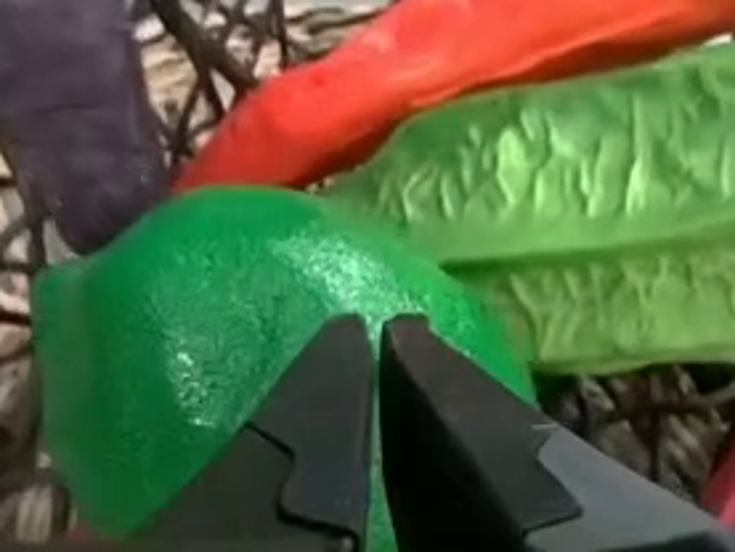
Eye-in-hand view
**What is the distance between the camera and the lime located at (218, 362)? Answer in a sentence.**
The distance from the camera to the lime located at (218, 362) is 12.4cm.

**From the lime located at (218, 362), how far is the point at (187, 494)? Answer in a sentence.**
In the real scene, the lime located at (218, 362) and the point at (187, 494) are separated by 6.0cm, point to point.

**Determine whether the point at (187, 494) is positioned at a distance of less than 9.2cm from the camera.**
yep

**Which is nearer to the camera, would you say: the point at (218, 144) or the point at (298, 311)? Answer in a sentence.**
Between the point at (218, 144) and the point at (298, 311), the one more in the foreground is the point at (298, 311).

